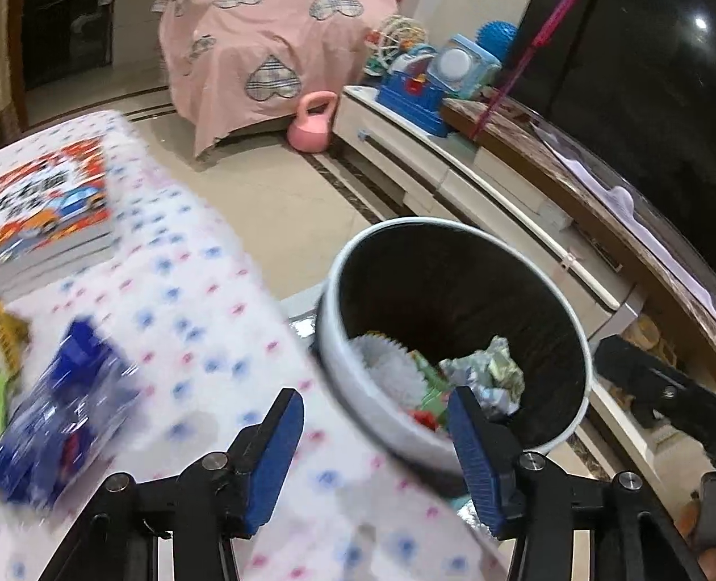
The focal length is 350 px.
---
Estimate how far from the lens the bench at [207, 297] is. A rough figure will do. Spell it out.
twenty-two centimetres
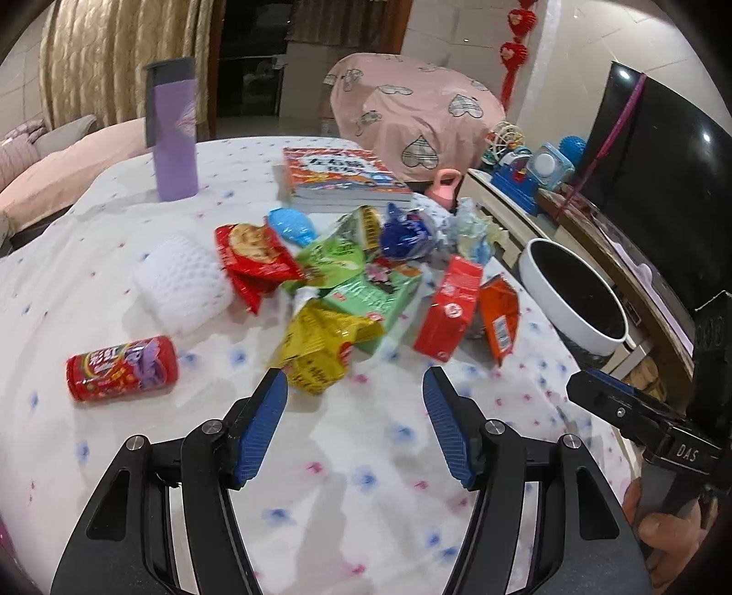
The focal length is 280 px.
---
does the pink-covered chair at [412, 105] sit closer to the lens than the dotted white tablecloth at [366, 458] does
no
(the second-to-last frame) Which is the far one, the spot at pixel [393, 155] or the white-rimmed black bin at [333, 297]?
the spot at pixel [393, 155]
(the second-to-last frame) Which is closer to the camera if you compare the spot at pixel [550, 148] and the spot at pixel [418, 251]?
the spot at pixel [418, 251]
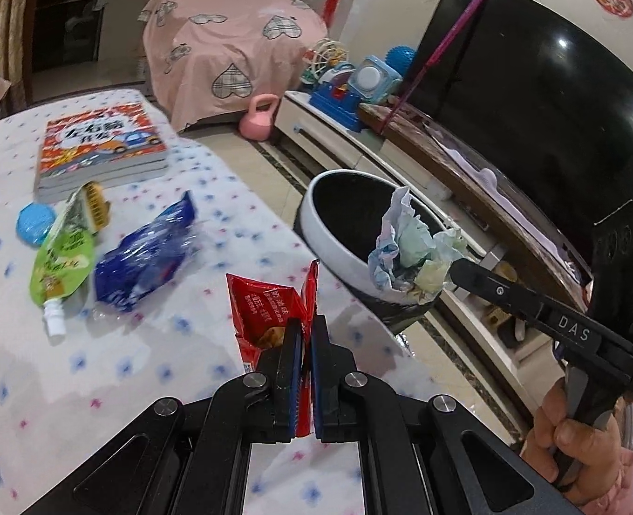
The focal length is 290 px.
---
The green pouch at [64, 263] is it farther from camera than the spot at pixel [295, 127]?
no
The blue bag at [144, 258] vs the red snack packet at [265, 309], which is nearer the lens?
the red snack packet
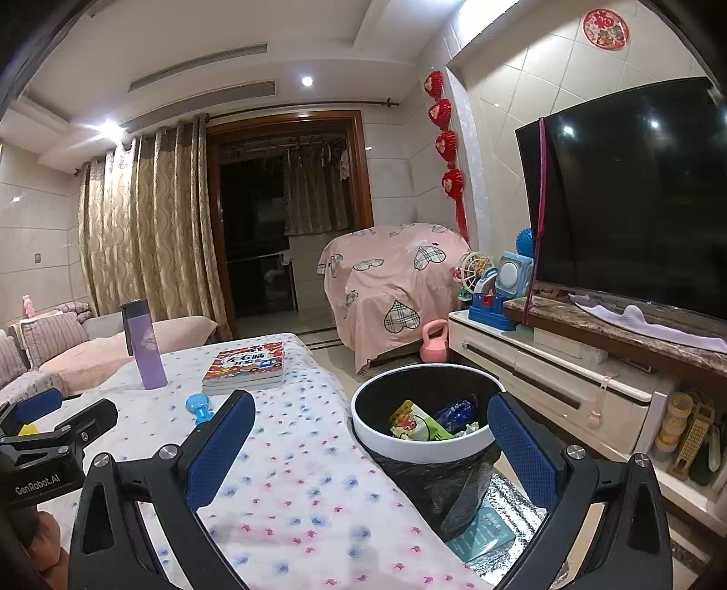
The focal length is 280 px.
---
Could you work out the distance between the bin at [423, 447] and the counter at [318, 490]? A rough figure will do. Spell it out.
eleven centimetres
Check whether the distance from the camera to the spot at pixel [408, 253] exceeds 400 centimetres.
no
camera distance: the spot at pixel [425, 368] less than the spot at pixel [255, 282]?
yes
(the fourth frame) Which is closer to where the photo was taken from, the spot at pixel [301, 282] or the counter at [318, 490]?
the counter at [318, 490]
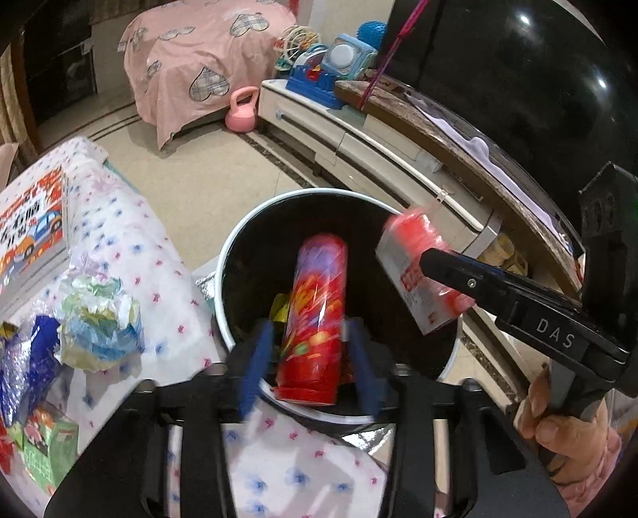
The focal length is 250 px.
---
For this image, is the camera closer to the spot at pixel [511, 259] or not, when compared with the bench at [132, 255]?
no
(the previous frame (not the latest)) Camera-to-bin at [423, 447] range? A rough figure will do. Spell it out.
twenty-five centimetres
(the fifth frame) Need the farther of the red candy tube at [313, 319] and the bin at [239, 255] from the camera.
the bin
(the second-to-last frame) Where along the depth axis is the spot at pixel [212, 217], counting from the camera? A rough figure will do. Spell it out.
two hundred nine centimetres
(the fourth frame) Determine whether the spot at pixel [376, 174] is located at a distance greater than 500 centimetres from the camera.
no
